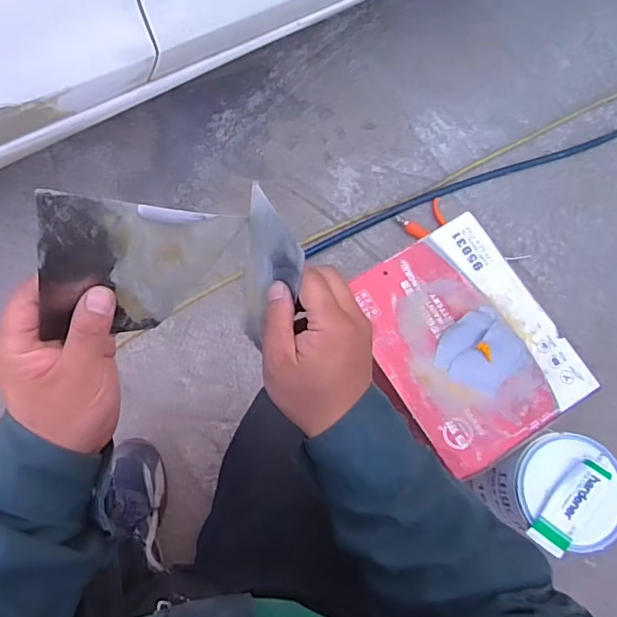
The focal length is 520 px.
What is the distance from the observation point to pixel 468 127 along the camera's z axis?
105.9cm

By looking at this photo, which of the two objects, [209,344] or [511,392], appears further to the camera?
[209,344]

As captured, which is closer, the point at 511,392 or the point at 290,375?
the point at 290,375

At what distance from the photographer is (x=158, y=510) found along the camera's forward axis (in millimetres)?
782

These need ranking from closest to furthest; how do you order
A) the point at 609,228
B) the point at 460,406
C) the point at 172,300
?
the point at 172,300 < the point at 460,406 < the point at 609,228

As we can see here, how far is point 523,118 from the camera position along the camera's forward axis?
107.5 cm

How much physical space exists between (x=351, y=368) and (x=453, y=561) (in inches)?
6.16

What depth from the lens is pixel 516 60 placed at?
1.115 m

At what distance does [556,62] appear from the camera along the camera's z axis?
43.74 inches

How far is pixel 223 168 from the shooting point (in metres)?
0.999

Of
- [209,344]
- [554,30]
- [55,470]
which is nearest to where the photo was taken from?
[55,470]

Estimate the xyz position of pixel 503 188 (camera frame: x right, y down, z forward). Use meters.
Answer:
(0.375, -0.232, 1.025)

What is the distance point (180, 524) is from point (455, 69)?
3.352ft

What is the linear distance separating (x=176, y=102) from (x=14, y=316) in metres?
0.822

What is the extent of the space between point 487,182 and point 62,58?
76.9 cm

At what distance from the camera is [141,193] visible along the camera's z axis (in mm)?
975

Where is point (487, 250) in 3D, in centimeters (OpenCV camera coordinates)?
(26.5, -8.6, 79.3)

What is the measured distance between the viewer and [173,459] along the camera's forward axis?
860 millimetres

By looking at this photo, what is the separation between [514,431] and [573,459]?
90mm

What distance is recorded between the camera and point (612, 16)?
1.150m

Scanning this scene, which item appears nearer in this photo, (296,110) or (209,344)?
(209,344)

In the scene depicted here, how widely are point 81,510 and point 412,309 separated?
53.5 cm

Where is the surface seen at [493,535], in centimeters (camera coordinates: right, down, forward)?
(14.0, 17.3, 40.3)
